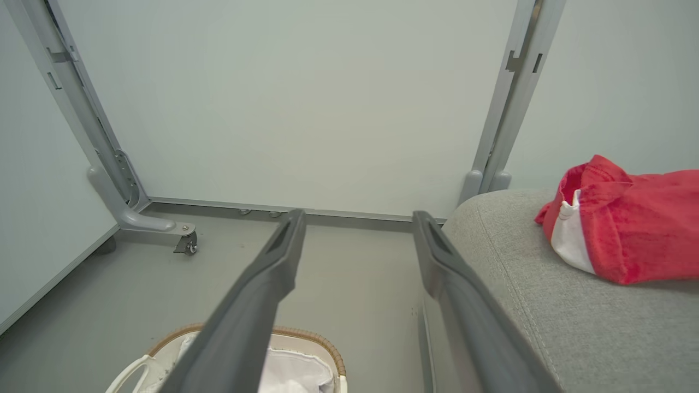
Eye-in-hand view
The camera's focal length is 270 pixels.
- what is distance between point (x=452, y=135) and point (x=413, y=102)
I need it in centimetres. Return JSON.
- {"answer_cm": 12.2}
- How far into the scene is point (x=460, y=335), counting from the camera? I need it in centimetres. Return JSON.
- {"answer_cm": 6.7}
- Give me the depth of point (x=452, y=135). I need it in centimetres. Return JSON.
- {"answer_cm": 63.0}
- i need the depth for point (x=612, y=367)
I need it in centimetres. Return JSON.
- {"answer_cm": 19.0}
- distance camera point (x=119, y=41)
I need it in centimetres. Return JSON.
- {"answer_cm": 59.5}
